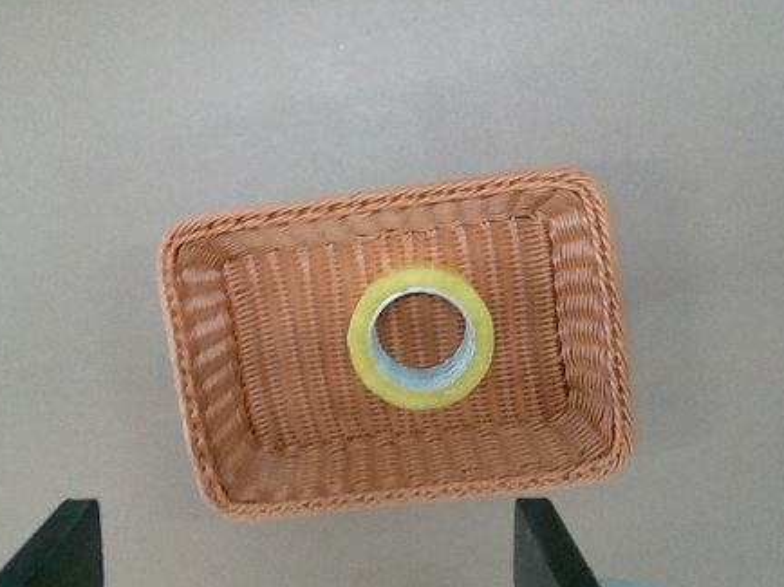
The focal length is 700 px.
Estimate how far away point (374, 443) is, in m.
0.59
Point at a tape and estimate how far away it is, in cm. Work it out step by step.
Position in the image: (410, 387)
Endpoints: (347, 336), (492, 336)
Size in pixels = 492 - 347 = 145 px
Actual size ~ 11.3 cm
Distance from the camera = focal length * actual size / size in pixels = 700 * 11.3 / 145 = 54.6 cm
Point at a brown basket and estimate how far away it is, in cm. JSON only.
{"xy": [289, 439], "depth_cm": 60.4}
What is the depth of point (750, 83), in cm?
54.9
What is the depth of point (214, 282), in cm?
58.2
